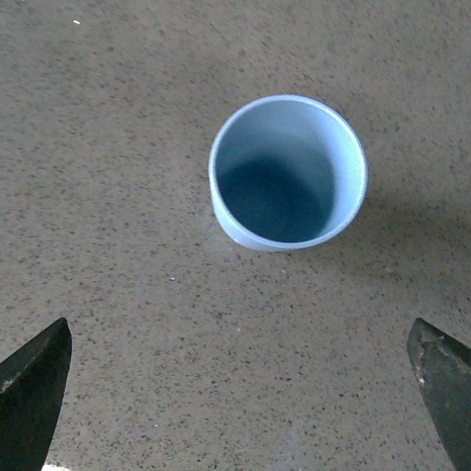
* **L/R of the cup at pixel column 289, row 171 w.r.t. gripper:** right
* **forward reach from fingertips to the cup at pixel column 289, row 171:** 18.7cm
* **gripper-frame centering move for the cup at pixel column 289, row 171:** right 5.4cm; down 2.3cm
